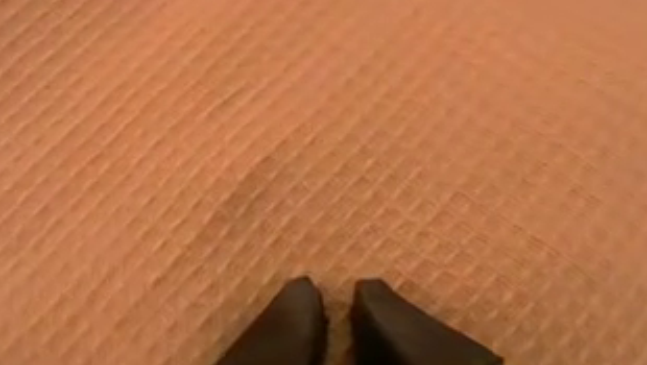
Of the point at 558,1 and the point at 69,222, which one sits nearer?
the point at 69,222

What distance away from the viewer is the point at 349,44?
0.399 ft

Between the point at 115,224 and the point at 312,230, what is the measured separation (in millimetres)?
31

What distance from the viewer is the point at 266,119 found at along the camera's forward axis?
11.4 cm

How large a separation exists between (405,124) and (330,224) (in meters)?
0.022

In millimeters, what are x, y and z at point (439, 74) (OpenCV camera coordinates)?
(20, -19, 122)

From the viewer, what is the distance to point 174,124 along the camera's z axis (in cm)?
11.2

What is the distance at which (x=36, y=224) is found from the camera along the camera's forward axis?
104 mm

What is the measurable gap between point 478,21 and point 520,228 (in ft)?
0.129

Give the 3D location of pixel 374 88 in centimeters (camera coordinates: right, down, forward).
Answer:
(0.9, -1.6, 11.9)

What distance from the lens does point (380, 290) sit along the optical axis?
0.327ft

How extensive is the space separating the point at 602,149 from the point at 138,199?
0.261 ft

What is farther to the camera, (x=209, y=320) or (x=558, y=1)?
(x=558, y=1)

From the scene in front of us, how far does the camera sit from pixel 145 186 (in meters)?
0.108

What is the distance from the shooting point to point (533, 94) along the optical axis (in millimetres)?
124

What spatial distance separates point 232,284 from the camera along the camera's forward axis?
0.343 ft

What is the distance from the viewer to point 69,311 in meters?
0.100

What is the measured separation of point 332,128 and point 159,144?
29 mm

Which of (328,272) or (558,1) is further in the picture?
(558,1)

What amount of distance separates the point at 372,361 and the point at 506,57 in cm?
6.4

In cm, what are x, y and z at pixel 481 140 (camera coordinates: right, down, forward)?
(2.7, -0.7, 11.9)
